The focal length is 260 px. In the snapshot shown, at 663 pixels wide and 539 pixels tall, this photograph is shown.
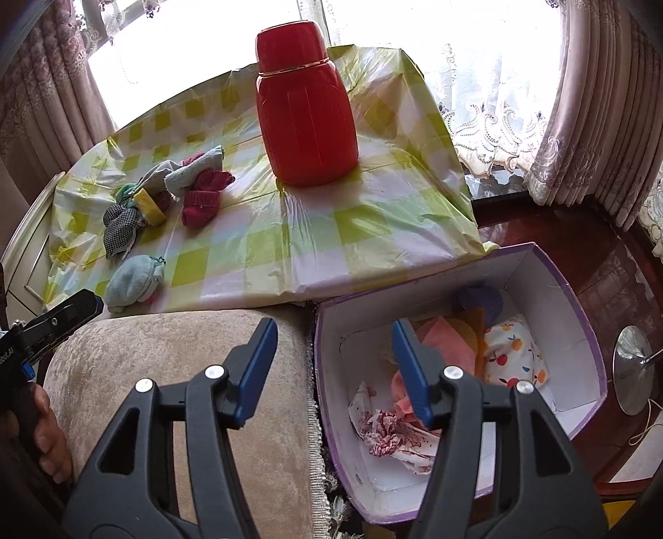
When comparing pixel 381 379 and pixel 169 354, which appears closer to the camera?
pixel 169 354

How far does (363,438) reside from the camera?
0.251 metres

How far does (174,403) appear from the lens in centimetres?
5.9

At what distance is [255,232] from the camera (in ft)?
1.028

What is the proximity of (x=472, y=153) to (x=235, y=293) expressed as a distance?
1104mm

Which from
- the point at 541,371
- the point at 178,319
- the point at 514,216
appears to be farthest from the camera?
the point at 514,216

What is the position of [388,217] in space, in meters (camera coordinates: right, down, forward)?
(0.061, -0.047, 0.291)

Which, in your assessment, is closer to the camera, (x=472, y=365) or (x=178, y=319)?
(x=178, y=319)

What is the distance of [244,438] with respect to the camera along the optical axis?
0.131m

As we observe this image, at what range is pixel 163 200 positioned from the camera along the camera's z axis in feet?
1.277

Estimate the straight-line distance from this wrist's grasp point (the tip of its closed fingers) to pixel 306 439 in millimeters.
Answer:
113

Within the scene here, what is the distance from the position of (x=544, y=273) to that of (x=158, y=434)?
394mm

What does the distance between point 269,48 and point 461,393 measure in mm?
354

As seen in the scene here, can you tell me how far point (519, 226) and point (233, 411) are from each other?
138.8cm

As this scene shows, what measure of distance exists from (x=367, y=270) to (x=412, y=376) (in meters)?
0.173

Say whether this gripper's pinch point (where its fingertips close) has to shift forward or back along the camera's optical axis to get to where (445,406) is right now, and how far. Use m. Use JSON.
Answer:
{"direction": "back", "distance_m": 0.067}

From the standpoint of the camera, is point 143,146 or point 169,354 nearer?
point 169,354

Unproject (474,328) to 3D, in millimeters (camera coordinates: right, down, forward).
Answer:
(175, 89, 278)

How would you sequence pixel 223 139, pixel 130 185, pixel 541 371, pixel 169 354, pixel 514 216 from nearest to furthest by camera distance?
pixel 169 354 → pixel 541 371 → pixel 130 185 → pixel 223 139 → pixel 514 216

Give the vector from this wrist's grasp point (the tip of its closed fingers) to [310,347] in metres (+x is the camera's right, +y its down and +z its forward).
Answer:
(-0.027, 0.057, 0.124)

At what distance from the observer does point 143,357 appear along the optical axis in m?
0.170

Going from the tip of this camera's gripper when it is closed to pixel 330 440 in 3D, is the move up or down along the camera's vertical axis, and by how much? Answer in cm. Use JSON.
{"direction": "down", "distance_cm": 12.2}

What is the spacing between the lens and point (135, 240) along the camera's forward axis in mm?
365

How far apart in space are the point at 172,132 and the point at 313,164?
1.792 ft

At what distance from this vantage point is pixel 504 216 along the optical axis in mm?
1096

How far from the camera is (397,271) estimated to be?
0.817 feet

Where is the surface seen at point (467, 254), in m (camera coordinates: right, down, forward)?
(0.141, -0.004, 0.246)
